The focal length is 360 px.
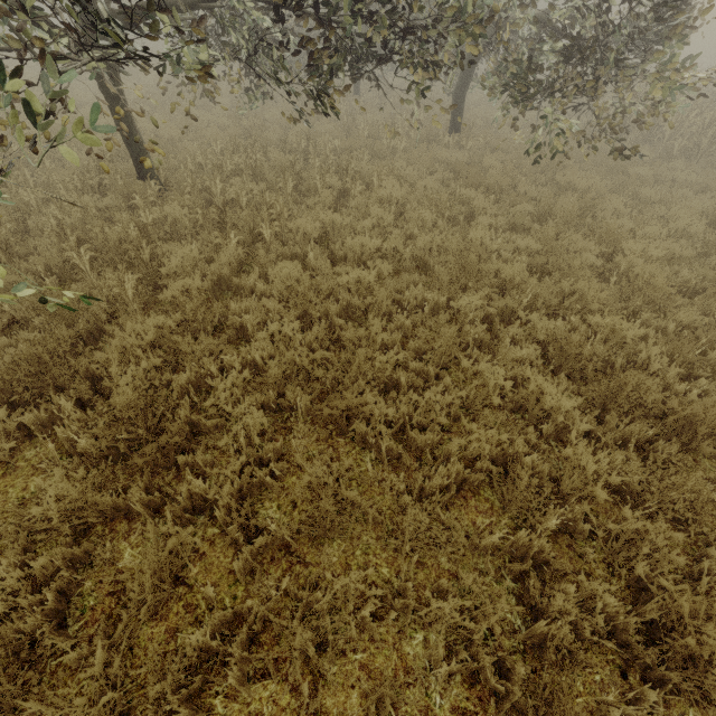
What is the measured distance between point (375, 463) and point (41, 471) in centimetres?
315

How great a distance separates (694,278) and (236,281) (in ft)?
25.8

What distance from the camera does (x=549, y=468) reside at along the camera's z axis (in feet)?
11.0

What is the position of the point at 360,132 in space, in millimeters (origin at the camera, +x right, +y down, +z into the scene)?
(89, -7143, 11344)

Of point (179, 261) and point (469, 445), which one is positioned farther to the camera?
point (179, 261)

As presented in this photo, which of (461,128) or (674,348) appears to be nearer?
(674,348)

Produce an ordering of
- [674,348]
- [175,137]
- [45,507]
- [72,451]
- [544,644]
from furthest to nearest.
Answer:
[175,137] > [674,348] > [72,451] > [45,507] > [544,644]

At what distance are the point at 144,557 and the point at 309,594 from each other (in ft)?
4.55

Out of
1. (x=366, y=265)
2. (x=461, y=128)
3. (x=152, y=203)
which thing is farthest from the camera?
(x=461, y=128)

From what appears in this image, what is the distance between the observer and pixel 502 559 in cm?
302

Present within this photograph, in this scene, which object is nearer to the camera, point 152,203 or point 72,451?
point 72,451

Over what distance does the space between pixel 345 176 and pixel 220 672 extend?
28.5 feet

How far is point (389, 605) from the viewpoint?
2723 millimetres

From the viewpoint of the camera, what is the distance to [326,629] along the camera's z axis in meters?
2.60

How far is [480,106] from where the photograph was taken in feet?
54.5

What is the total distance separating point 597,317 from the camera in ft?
15.0

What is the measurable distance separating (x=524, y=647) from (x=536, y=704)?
361 mm

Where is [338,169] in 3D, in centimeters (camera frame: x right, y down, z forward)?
(-48, -464, 881)

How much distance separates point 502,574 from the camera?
116 inches

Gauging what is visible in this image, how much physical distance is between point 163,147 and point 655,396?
12.4 meters

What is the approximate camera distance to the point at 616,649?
7.82 ft

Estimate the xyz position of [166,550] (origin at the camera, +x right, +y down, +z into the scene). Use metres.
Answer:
(-1.30, 1.30, 2.42)

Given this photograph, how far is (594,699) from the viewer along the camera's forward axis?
2400 millimetres
